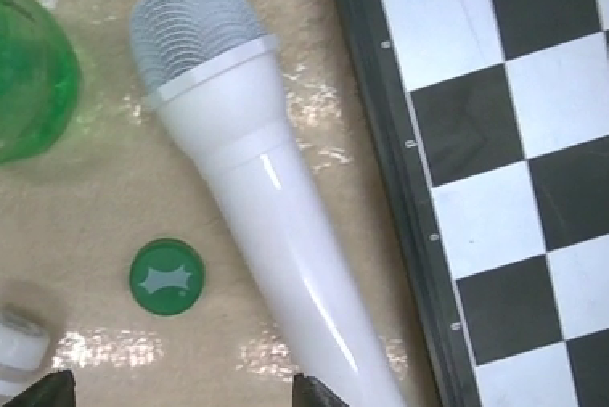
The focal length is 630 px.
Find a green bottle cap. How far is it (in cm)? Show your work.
Pixel: (167, 271)
Opposite edges: (167, 238), (167, 314)
Size in pixels = 314 - 238 = 76 px
Actual size ~ 2.9 cm
Distance from the camera = focal length * actual size / size in pixels = 630 * 2.9 / 76 = 24.0 cm
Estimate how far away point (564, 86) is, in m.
0.221
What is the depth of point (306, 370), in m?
0.235
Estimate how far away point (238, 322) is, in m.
0.258
